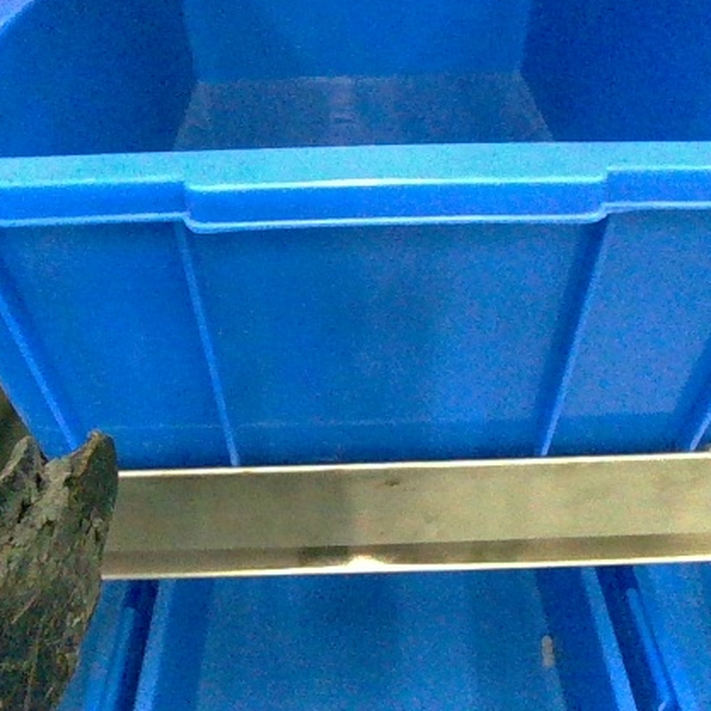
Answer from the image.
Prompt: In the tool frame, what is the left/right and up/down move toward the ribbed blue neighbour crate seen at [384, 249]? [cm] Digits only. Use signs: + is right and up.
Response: [-0.1, -2.1]

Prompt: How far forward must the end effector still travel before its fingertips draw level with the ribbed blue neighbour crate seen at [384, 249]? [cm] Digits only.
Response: 11.8

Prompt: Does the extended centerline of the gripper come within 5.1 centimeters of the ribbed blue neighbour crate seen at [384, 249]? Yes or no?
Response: yes

